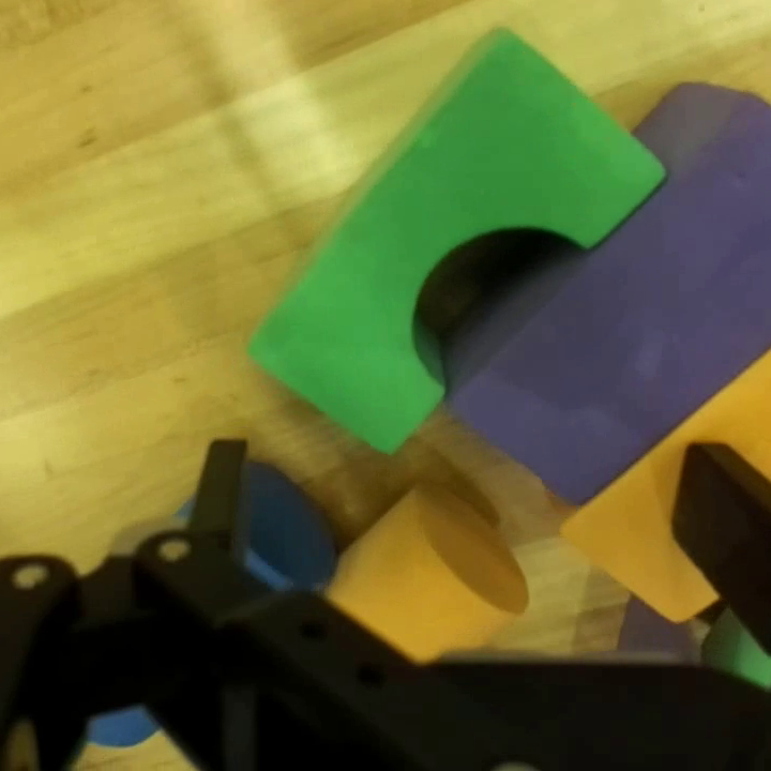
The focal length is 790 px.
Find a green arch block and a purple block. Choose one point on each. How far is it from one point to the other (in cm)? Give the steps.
Green arch block: at (458, 226), depth: about 14.1 cm
Purple block: at (679, 300), depth: about 13.9 cm
Offset across the image: about 4.1 cm
Depth offset = 14.1 - 13.9 = 0.2 cm
Total distance = sqrt(offset across the image^2 + depth offset^2) = sqrt(4.1^2 + 0.2^2) = 4.1 cm
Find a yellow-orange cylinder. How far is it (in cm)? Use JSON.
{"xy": [421, 579], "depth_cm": 17.4}
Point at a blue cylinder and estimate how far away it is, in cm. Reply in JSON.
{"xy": [284, 534], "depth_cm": 18.9}
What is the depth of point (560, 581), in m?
0.220
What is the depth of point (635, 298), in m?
0.140
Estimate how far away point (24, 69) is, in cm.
17.6
